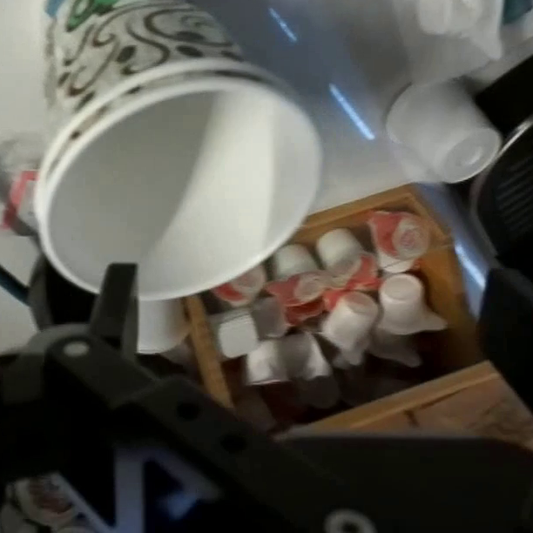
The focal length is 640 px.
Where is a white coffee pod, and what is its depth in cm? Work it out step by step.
Pixel: (409, 318)
Endpoints: (412, 275), (412, 333)
Size in the image = 333 − 275 = 58 px
Real size ≈ 3.9 cm
Distance = focal length × real size / size in the image = 640 × 3.9 / 58 = 43.0 cm
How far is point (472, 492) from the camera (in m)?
0.085
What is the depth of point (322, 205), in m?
0.410
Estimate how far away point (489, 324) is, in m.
0.155
